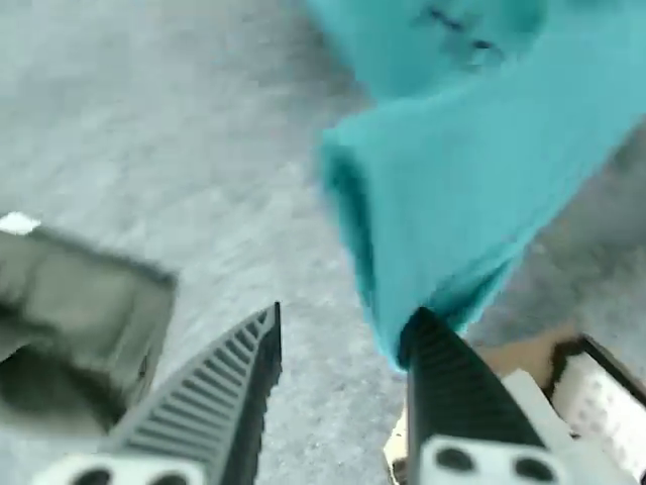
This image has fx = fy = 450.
Does the spot at <357, 76> lie beyond 0.4 m of the camera?
Nope
How far from the spot at <528, 252> is the spot at <350, 386> in m?
~0.11 m
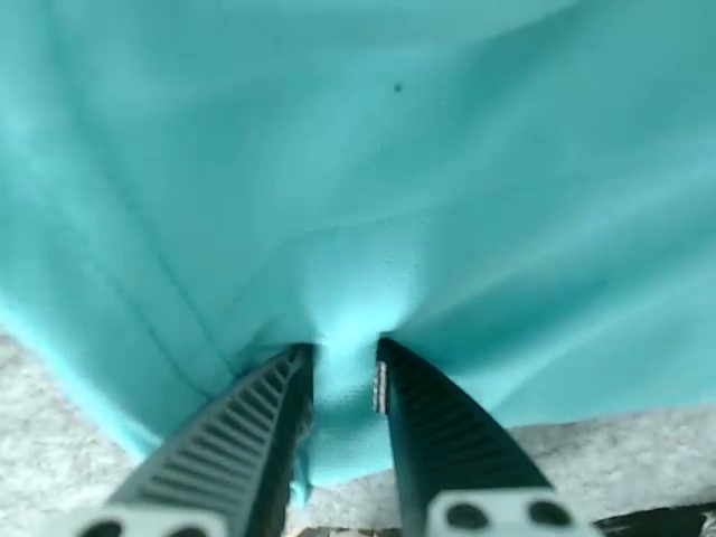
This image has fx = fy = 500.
Does the spot at <407, 171> lie beyond 0.053 m of the camera?
Yep
How far from the spot at <407, 171> is the spot at <266, 345> in m?
~0.05 m
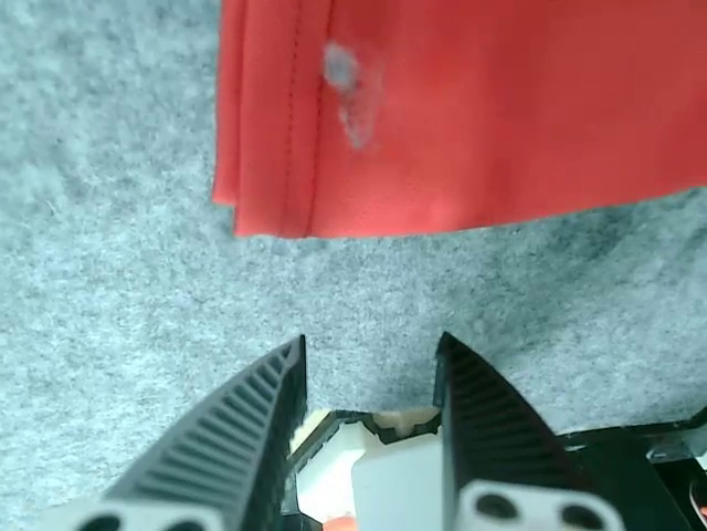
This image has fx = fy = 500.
Does the spot at <449, 329> lie beyond 0.09 m of the camera?
Yep
How far from the spot at <18, 103> is the spot at <457, 194> in m?
~0.11 m
